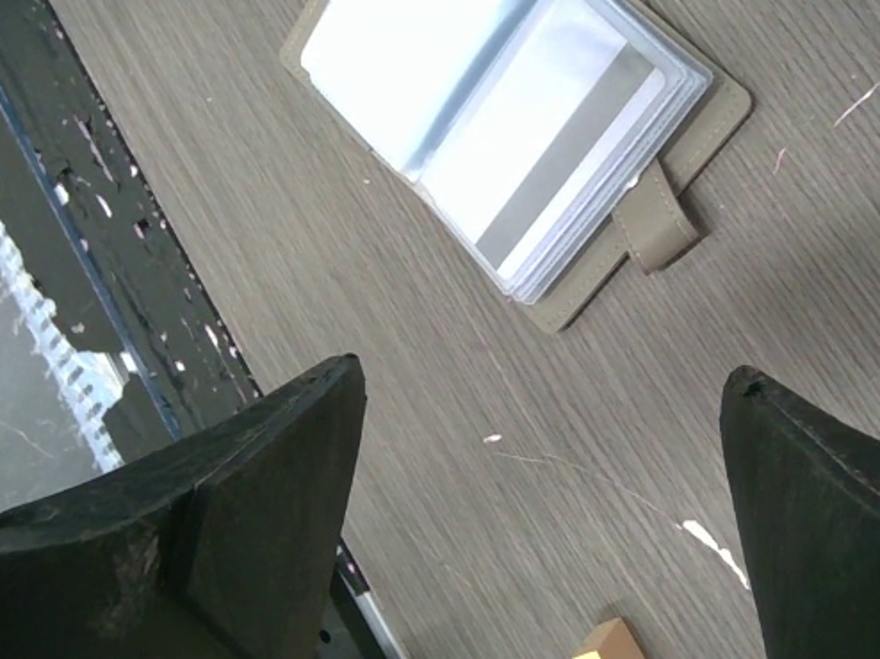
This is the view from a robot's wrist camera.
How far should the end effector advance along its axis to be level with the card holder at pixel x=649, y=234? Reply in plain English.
Looks like 8.5 cm.
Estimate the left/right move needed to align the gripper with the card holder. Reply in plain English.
Approximately 3.3 cm right.
